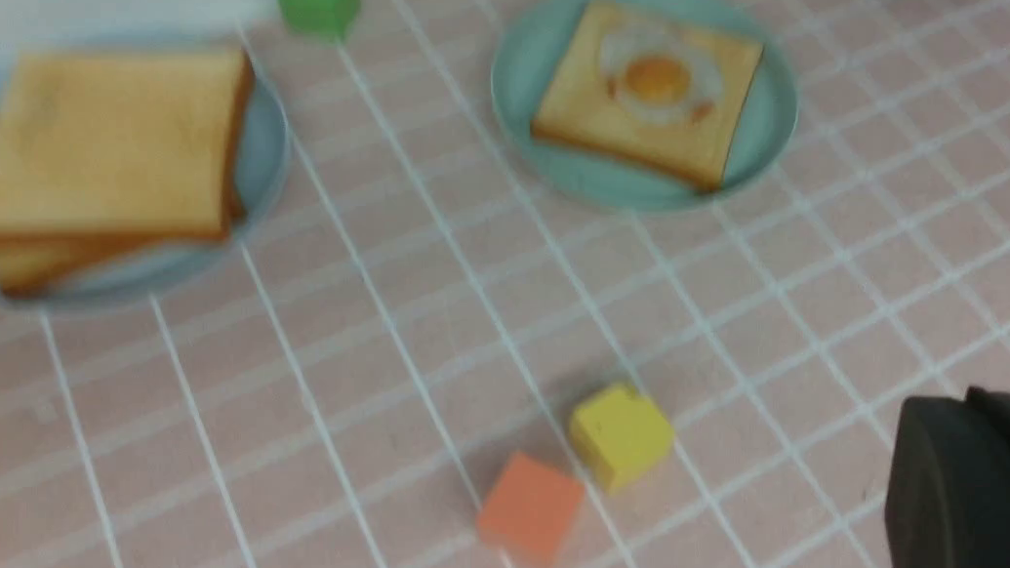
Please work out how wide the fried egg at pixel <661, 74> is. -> 8.2 cm
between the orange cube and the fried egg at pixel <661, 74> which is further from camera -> The fried egg
